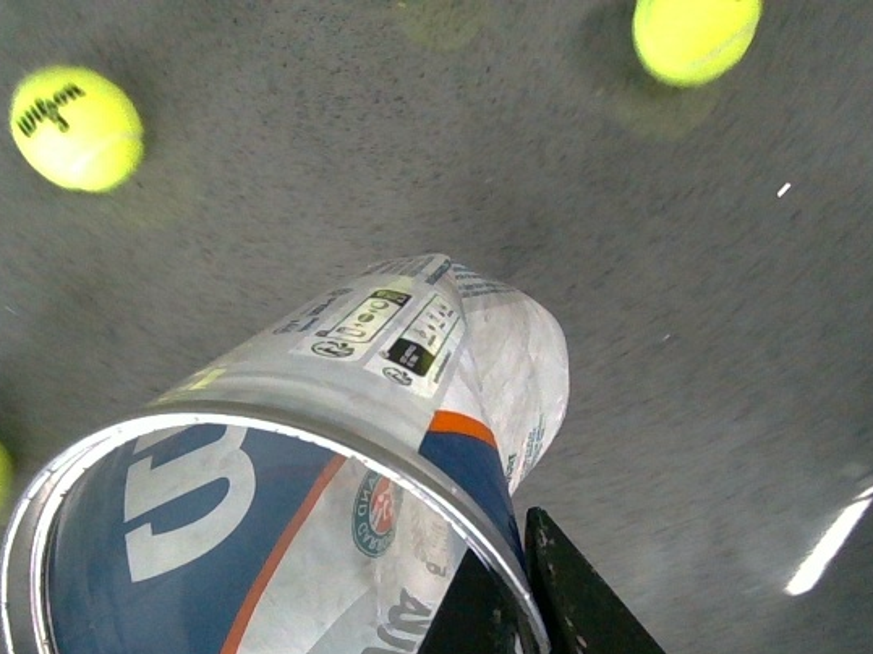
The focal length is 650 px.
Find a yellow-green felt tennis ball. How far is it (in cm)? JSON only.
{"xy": [76, 125], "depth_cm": 35.7}
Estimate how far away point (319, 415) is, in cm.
7.5
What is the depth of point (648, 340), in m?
0.37
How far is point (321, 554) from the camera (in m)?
0.13
